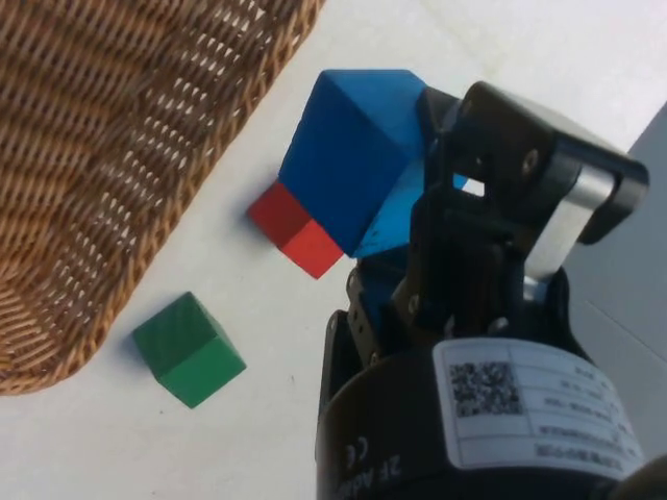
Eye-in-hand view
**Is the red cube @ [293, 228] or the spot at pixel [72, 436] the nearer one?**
The red cube @ [293, 228].

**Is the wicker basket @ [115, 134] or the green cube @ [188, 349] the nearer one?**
The wicker basket.

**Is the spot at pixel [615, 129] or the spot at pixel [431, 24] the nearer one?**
The spot at pixel [431, 24].

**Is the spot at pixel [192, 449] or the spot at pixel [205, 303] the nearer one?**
The spot at pixel [205, 303].

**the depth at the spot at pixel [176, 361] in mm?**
423 mm.

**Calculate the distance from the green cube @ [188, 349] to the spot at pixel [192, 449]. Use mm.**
184 mm.

